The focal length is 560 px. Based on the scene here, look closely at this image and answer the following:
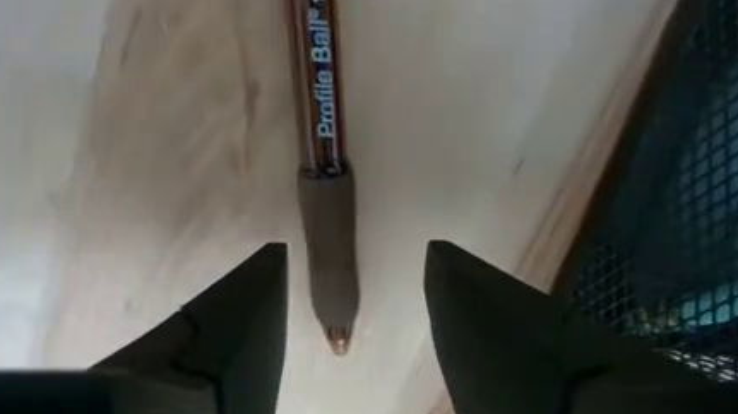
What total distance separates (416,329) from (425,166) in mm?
38

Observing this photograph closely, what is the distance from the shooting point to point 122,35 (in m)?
0.087

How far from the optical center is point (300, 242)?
0.111 meters

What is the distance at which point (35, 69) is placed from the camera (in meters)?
0.085

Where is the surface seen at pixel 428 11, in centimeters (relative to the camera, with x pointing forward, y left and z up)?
(9.9, -1.1, 3.5)

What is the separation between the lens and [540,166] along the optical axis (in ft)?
0.384

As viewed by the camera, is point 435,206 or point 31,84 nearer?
point 31,84

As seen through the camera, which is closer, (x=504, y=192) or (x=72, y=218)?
(x=72, y=218)

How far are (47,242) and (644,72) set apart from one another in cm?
12.0

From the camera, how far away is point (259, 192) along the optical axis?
0.104 metres

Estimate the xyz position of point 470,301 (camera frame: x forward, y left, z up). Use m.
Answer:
(0.086, -0.015, -0.014)

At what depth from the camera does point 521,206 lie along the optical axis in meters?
0.120

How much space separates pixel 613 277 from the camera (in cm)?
13.4

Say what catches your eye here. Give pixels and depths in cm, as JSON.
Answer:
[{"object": "organizer", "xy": [735, 153], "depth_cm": 12.7}, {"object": "brown pen", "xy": [324, 117], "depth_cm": 9.9}]

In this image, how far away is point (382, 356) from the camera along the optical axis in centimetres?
12.7

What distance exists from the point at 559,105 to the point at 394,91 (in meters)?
0.034

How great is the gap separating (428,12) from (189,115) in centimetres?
4.6

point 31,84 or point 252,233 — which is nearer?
point 31,84
